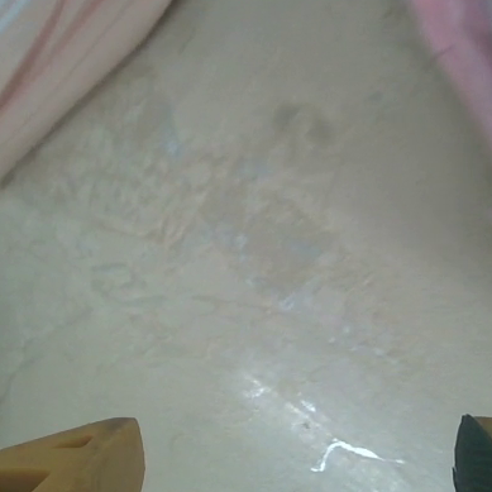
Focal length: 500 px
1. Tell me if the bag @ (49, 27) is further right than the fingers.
no
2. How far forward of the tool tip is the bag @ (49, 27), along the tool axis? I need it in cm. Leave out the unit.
22.0
